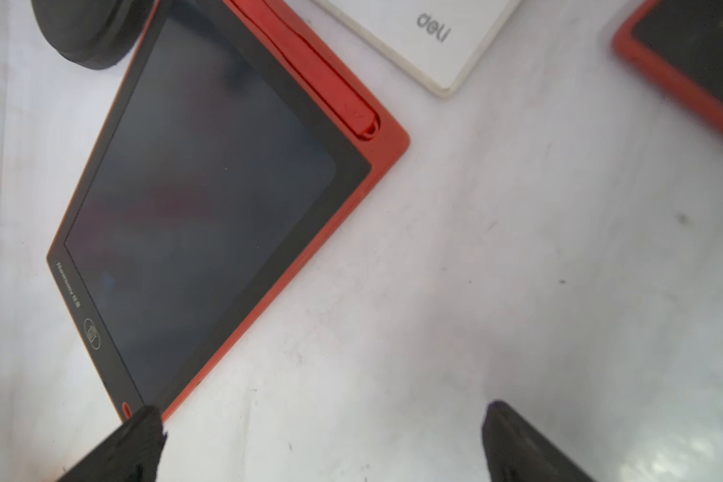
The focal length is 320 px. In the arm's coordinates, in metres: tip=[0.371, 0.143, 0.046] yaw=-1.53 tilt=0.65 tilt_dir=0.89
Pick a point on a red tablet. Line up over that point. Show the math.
Red tablet: pixel (248, 142)
Going straight down, the gripper lands at: (363, 385)
Error right in the picture ≈ -0.053 m
Error up in the picture ≈ 0.091 m
Picture right, in the arm's axes = (cos(yaw), sin(yaw)) = (cos(-1.53), sin(-1.53)) = (0.041, -0.999)
Picture up, in the arm's axes = (-sin(yaw), cos(yaw)) = (0.999, 0.041)
Move = error right × picture right + error up × picture up = -0.053 × (0.041, -0.999) + 0.091 × (0.999, 0.041) = (0.089, 0.057) m
Target = tip + move = (0.371, 0.143) + (0.089, 0.057) = (0.460, 0.200) m
Length of the move = √(0.089² + 0.057²) = 0.106 m
Lined up to begin with (within 0.02 m)? 0.106 ≥ 0.02, so no
